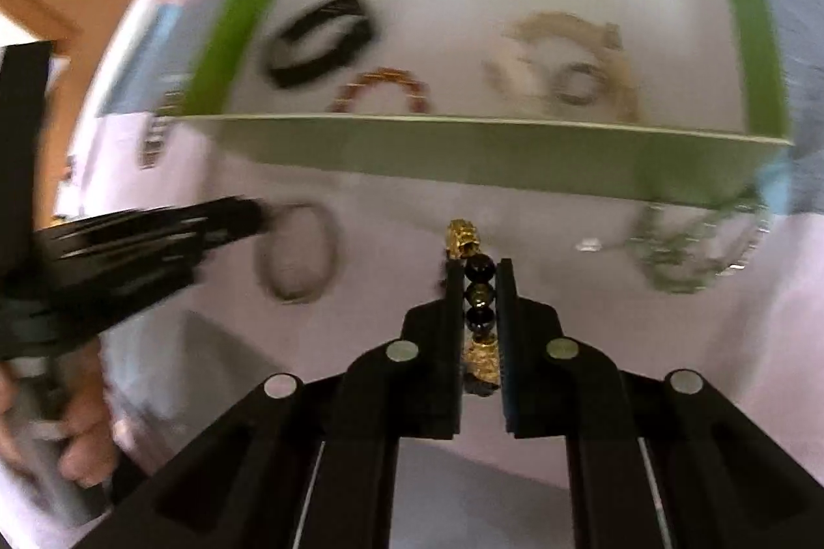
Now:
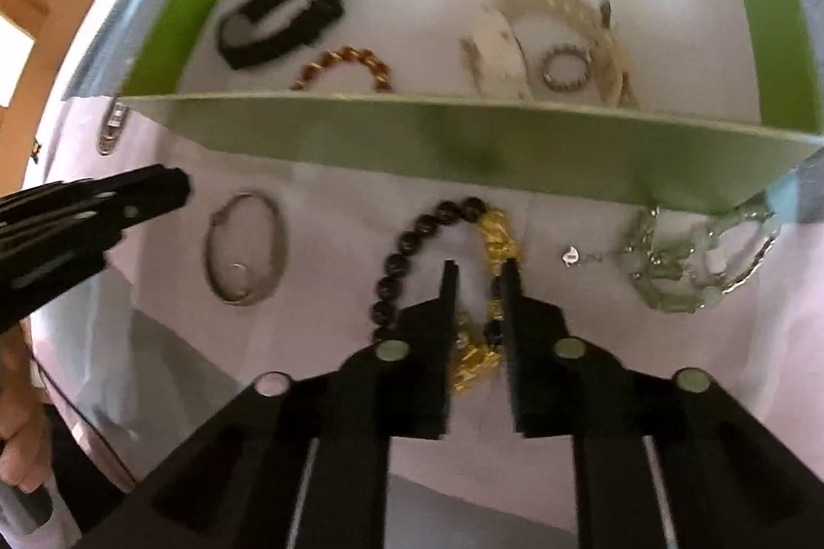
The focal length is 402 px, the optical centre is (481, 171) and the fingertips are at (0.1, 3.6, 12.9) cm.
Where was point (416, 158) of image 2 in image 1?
[449, 167]
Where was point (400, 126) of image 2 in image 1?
[434, 140]
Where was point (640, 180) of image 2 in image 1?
[643, 180]
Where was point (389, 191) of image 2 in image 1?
[427, 196]
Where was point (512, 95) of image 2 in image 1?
[531, 111]
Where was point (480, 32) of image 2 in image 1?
[501, 56]
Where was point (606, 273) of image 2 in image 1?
[618, 260]
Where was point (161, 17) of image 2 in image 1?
[206, 42]
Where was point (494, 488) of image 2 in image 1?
[521, 455]
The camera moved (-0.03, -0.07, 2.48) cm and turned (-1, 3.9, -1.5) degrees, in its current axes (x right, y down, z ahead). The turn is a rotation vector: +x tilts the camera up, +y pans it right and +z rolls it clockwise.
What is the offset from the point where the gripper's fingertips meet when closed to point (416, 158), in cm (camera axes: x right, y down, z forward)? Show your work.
Match in image 1: (449, 167)
Lens distortion: small
Without the rotation = (449, 167) rotated by (1, -3.9, 1.5) degrees = (421, 159)
Shift in x = 421 - 416 = 5 px, too small to triangulate
Depth ~ 13.8 cm
Right of the camera = (x - centre x) * depth / focal length = (416 - 481) * 13.8 / 402 = -2.2 cm
Down from the camera = (y - centre y) * depth / focal length = (158 - 171) * 13.8 / 402 = -0.4 cm
Offset = (right, down, depth) - fingertips = (-2.2, -0.4, 13.8) - (0.1, 3.6, 12.9) = (-2.3, -4.0, 0.9) cm
Would the fingertips close on that exact spot? no
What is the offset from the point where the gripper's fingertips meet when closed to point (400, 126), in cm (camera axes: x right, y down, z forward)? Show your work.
Match in image 1: (434, 140)
Lens distortion: too large to triangulate
Depth ~ 11.0 cm
Right of the camera = (x - centre x) * depth / focal length = (400 - 481) * 11.0 / 402 = -2.2 cm
Down from the camera = (y - centre y) * depth / focal length = (126 - 171) * 11.0 / 402 = -1.2 cm
Offset = (right, down, depth) - fingertips = (-2.2, -1.2, 11.0) - (0.1, 3.6, 12.9) = (-2.3, -4.8, -1.9) cm
Would the fingertips close on that exact spot? no
